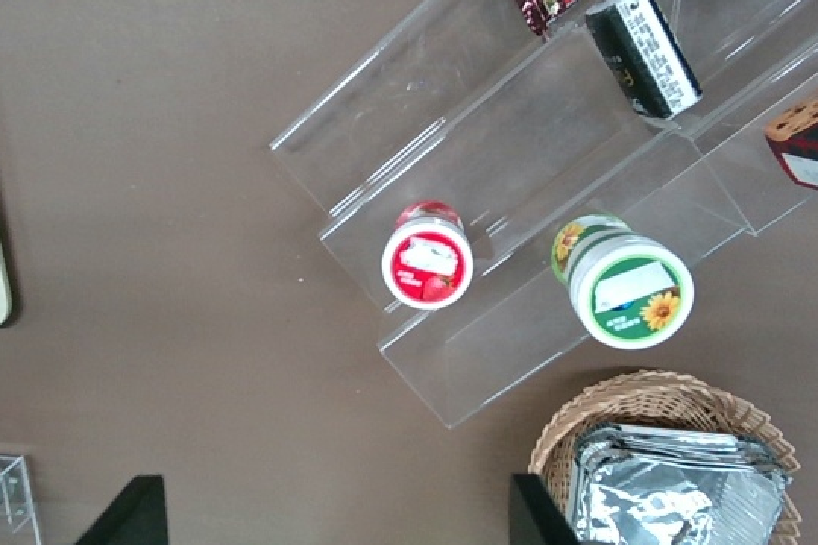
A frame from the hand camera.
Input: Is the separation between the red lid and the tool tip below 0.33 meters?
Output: yep
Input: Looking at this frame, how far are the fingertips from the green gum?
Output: 0.186 meters
